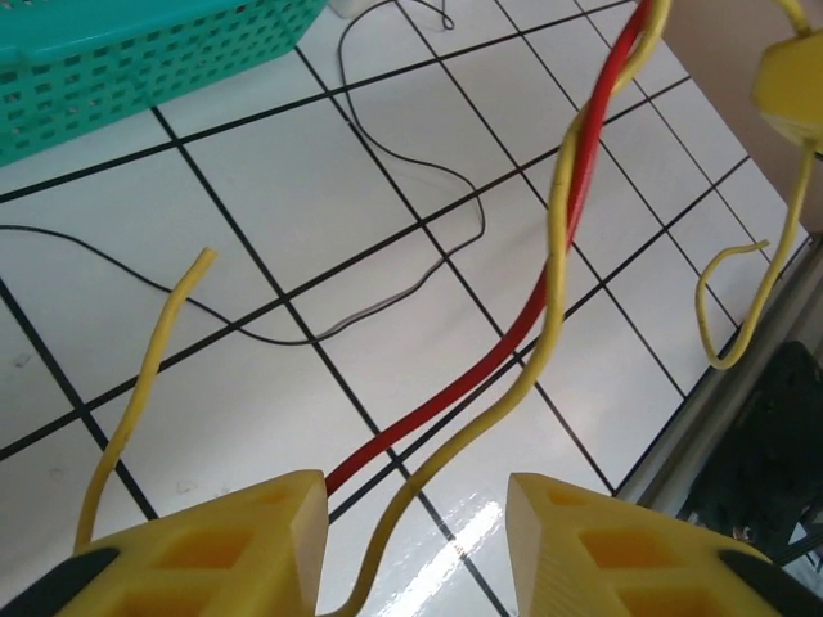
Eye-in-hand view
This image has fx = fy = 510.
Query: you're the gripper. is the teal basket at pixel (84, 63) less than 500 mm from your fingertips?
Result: Yes.
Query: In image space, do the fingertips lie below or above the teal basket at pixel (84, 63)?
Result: Below.
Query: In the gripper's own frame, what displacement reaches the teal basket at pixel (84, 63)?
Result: 121 mm to the left, 72 mm up, 136 mm forward.
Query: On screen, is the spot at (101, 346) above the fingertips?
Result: Yes.
